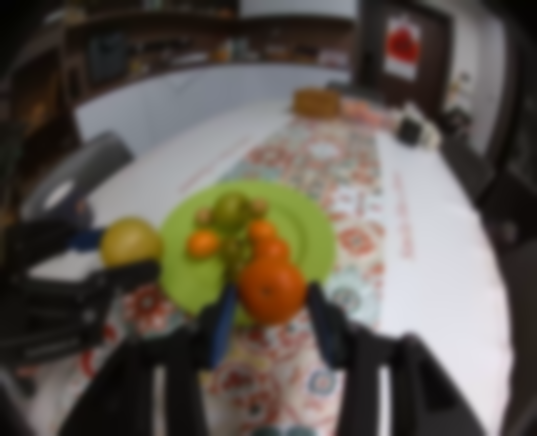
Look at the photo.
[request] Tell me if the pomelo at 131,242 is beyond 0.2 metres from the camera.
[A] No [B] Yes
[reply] [A] No
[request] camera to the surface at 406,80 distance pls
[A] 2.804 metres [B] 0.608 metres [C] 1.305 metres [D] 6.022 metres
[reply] [C] 1.305 metres
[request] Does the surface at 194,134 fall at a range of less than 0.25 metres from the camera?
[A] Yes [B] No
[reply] [B] No
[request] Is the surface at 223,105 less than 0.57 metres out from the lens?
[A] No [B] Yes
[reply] [A] No
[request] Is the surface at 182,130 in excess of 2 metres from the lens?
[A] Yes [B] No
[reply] [B] No
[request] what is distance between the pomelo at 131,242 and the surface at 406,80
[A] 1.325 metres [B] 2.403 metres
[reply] [B] 2.403 metres
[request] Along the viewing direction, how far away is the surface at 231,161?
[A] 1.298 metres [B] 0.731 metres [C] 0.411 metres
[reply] [C] 0.411 metres
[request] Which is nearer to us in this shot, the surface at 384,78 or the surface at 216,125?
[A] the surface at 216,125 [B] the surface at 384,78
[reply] [A] the surface at 216,125
